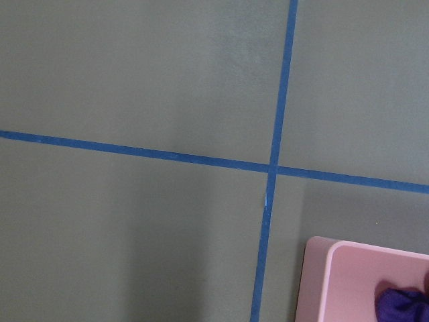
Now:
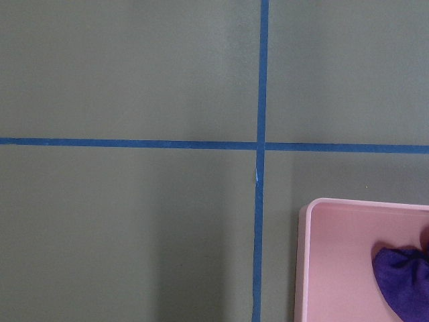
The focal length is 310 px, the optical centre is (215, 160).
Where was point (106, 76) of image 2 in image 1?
[113, 73]
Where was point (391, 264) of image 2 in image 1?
[395, 306]
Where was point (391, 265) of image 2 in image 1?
[396, 307]
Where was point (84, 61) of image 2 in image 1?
[89, 53]
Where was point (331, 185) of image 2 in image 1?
[341, 218]
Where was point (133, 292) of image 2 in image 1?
[121, 312]
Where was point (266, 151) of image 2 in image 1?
[278, 176]
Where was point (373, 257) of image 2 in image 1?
[376, 295]
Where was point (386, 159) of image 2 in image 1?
[398, 196]
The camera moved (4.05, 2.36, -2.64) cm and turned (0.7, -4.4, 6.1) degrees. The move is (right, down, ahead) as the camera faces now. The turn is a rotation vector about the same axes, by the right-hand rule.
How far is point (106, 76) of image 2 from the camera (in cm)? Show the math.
Same point in image 1: (113, 73)
Lens distortion: small
Without the rotation = (113, 73) rotated by (-0.7, 4.4, -6.1) degrees = (131, 89)
Shift in x = 131 - 106 = 25 px
Pixels from centre = 131 - 215 = -84 px
Depth = (focal length × move right - pixels from centre × move ahead) / shift = (310 × 4.05 - (-84) × (-2.64)) / 25 = (1255.5 - 221.76) / 25 = 1033.74 / 25 = 41.3 cm
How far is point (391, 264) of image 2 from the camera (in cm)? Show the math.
Same point in image 1: (395, 306)
Lens distortion: small
Without the rotation = (395, 306) rotated by (-0.7, 4.4, -6.1) degrees = (445, 296)
Shift in x = 445 - 391 = 54 px
Pixels from centre = 445 - 215 = 230 px
Depth = (focal length × move right - pixels from centre × move ahead) / shift = (310 × 4.05 - 230 × (-2.64)) / 54 = (1255.5 - (-607.2)) / 54 = 1862.7 / 54 = 34.5 cm
